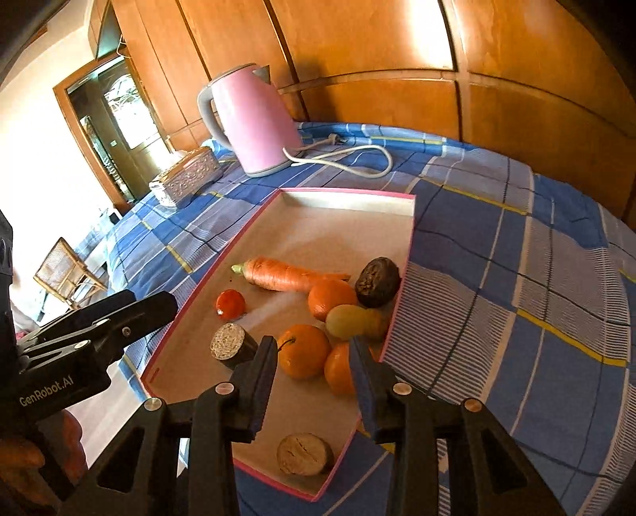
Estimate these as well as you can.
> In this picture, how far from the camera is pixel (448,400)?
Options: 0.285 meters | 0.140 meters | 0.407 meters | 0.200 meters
0.140 meters
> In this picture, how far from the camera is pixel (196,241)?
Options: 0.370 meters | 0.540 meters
0.370 meters
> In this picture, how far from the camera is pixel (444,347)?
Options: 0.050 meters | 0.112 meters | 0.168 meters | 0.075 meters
0.168 meters
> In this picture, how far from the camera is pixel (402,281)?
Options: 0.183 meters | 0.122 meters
0.183 meters
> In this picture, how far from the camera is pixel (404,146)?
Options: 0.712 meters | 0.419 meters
0.419 meters
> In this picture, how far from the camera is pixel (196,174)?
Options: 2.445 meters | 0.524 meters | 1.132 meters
0.524 meters
